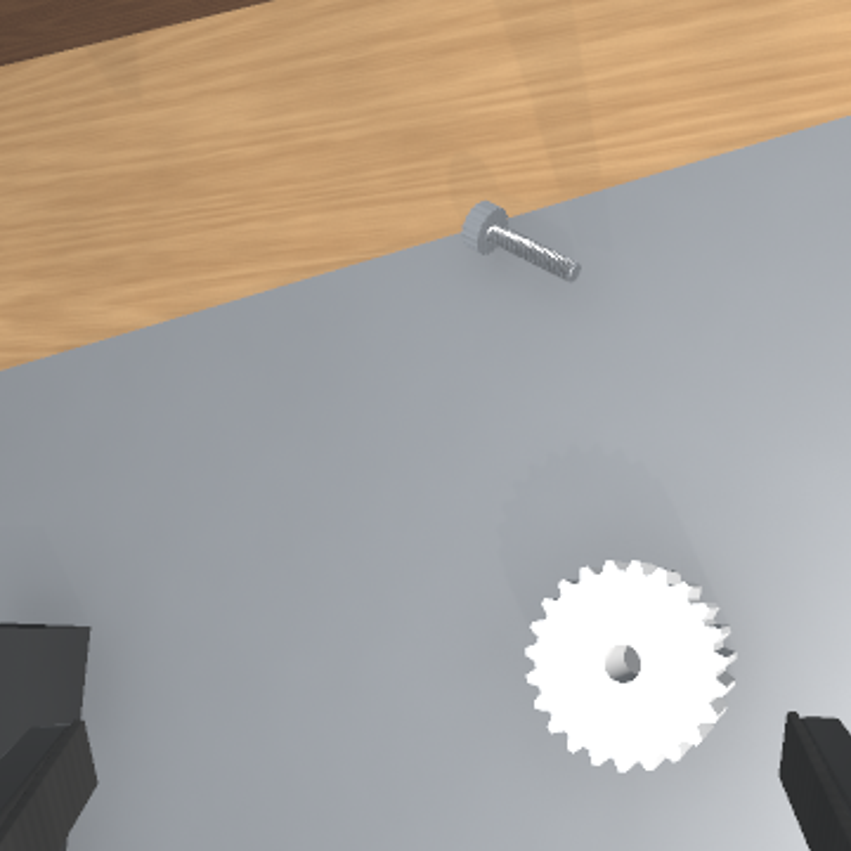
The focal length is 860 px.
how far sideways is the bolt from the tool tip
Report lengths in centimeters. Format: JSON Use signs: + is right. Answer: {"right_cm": 0.8}
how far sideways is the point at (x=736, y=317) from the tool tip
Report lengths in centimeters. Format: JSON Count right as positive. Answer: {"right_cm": 7.1}
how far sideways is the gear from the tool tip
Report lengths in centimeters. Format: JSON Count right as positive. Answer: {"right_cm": 3.3}
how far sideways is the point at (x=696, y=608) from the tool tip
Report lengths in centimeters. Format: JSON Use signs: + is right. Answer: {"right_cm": 5.3}
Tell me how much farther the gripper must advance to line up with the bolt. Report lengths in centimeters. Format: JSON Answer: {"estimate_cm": 14.2}
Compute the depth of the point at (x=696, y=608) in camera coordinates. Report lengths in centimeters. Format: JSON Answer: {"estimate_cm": 19.3}
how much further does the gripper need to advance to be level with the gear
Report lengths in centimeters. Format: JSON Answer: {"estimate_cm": 6.1}
